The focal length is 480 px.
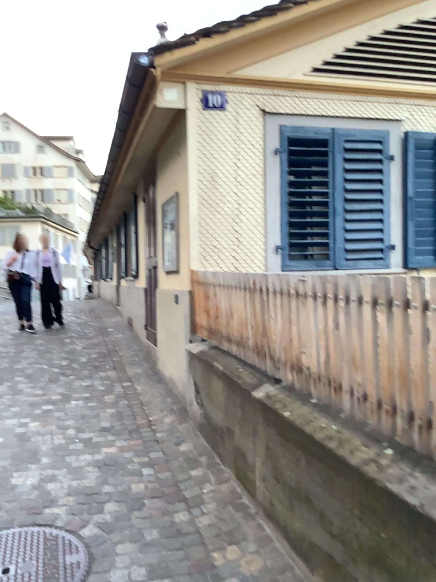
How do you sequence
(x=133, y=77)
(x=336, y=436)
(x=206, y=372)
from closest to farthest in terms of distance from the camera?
1. (x=336, y=436)
2. (x=206, y=372)
3. (x=133, y=77)

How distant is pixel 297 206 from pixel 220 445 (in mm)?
2218

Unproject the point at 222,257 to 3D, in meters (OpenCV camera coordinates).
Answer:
(0.05, -0.24, 4.11)

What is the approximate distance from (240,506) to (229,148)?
9.36ft

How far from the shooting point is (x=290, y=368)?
2.32 meters

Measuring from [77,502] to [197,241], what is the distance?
220 cm

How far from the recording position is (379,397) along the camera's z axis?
5.50 ft

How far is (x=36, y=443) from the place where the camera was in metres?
3.45

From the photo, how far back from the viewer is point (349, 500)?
1.69m

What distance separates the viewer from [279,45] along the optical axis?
166 inches

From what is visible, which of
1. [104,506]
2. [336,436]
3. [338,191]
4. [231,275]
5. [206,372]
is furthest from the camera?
[338,191]

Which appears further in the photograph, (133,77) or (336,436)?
(133,77)

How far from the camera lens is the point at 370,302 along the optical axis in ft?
5.59

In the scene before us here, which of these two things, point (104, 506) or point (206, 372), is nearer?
point (104, 506)

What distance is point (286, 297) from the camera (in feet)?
7.64

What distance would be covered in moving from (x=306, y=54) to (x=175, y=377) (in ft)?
10.4

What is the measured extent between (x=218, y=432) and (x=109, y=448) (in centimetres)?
81

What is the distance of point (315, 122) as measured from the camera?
4.32 metres

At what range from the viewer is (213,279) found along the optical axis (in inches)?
125

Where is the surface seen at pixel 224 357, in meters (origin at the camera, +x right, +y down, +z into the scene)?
(0.05, 0.49, 3.25)

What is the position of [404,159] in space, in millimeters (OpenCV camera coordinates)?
(1739, -1165, 4469)

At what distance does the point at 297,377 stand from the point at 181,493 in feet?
3.55

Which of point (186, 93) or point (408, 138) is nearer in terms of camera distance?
point (186, 93)
